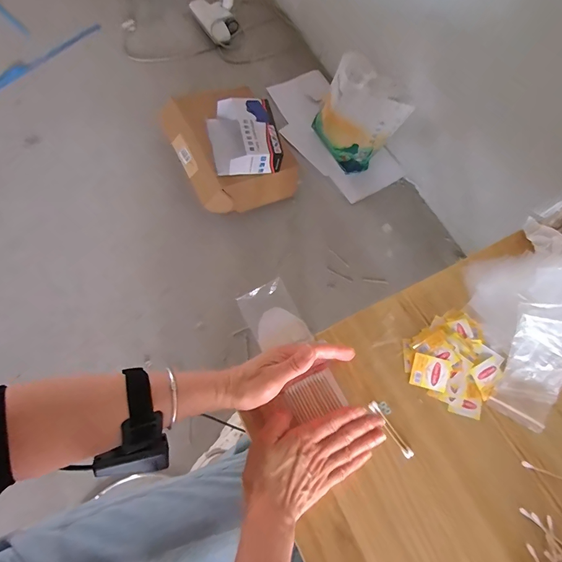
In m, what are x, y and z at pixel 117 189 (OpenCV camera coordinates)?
(-0.821, -0.463, 1.778)

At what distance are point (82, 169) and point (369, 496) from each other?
1.793 metres

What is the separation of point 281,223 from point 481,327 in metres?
0.812

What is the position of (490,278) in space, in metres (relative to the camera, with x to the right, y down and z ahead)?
(0.284, -0.003, 0.480)

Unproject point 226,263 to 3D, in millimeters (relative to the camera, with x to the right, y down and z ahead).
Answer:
(-182, -59, 1189)

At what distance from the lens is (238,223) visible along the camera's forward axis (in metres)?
1.207

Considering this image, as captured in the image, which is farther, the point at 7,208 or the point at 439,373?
the point at 7,208

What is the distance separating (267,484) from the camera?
34.8cm

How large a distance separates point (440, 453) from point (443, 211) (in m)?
1.000

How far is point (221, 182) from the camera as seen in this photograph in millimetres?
1157

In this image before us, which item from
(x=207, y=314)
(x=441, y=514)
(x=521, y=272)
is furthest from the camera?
(x=207, y=314)

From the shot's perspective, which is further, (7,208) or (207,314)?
(7,208)

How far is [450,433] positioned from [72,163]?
1.928 metres

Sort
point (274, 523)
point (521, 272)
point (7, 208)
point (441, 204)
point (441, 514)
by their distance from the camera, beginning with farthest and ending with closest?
point (7, 208) > point (441, 204) > point (521, 272) > point (441, 514) > point (274, 523)

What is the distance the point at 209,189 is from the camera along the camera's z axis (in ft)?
3.808

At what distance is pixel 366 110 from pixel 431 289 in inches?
32.13

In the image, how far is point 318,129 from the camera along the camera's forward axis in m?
1.389

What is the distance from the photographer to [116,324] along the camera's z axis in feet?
3.881

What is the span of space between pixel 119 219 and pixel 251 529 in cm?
181.4

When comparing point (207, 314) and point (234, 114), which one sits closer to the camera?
point (207, 314)

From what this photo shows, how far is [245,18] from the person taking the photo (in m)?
2.071

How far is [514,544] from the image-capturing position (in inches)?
15.56

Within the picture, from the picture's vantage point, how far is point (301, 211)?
1.207 m
